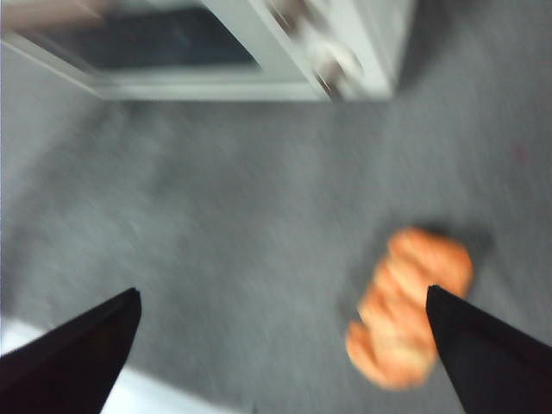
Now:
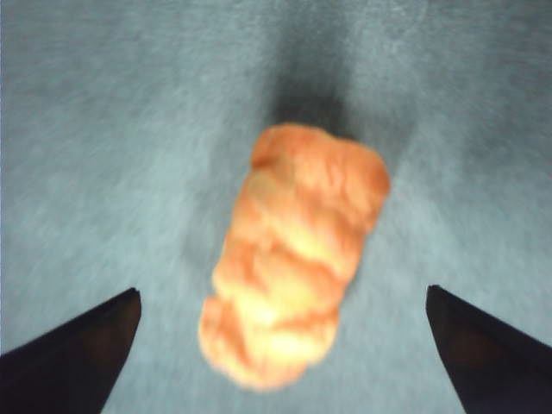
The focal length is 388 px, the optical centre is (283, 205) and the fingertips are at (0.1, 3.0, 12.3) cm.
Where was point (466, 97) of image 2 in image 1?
[524, 227]
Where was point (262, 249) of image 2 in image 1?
[392, 295]
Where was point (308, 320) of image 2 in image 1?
[418, 343]
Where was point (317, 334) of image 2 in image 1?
[424, 354]
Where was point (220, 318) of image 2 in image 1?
[359, 338]
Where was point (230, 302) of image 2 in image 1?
[367, 328]
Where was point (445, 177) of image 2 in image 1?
[514, 273]
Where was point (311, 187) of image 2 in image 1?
[423, 262]
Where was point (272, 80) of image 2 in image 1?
[407, 215]
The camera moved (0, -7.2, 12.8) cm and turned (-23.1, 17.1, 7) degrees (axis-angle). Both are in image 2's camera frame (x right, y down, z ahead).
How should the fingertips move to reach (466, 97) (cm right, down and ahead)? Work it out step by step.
Match in image 1: (524, 227)
Lens distortion: small
Corrected for the turn = (524, 227) rotated by (23.1, -17.1, -7) degrees = (387, 50)
Parallax in x = 387 - 466 = -79 px
Pixels from centre = 387 - 283 = 104 px
Depth = (focal length * move right - pixels from centre * move ahead) / parallax = (388 * 0 - 104 * 12.8) / (-79) = (0 - 1331.2) / (-79) = -1331.2 / (-79) = 16.9 cm
Right of the camera = (x - centre x) * depth / focal length = (466 - 283) * 16.9 / 388 = 8.0 cm
Down from the camera = (y - centre y) * depth / focal length = (97 - 205) * 16.9 / 388 = -4.7 cm
Offset = (right, down, depth) - fingertips = (8.0, -4.7, 16.9) - (0.1, 3.0, 12.3) = (7.9, -7.7, 4.6) cm
Between the fingers? no
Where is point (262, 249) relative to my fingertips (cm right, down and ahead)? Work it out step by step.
Match in image 1: (392, 295)
Lens distortion: small
Corrected for the turn = (392, 295) rotated by (23.1, -17.1, -7) degrees = (272, 129)
Parallax in y = 129 - 249 = -120 px
Pixels from centre = 129 - 205 = -76 px
Depth = (focal length * move down - pixels from centre * move ahead) / parallax = (388 * (-7.2) - (-76) * 12.8) / (-120) = (-2793.6 - (-972.8)) / (-120) = -1820.8 / (-120) = 15.2 cm
Right of the camera = (x - centre x) * depth / focal length = (262 - 283) * 15.2 / 388 = -0.8 cm
Down from the camera = (y - centre y) * depth / focal length = (249 - 205) * 15.2 / 388 = 1.7 cm
Offset = (right, down, depth) - fingertips = (-0.8, 1.7, 15.2) - (0.1, 3.0, 12.3) = (-0.9, -1.3, 2.9) cm
Between the fingers? no
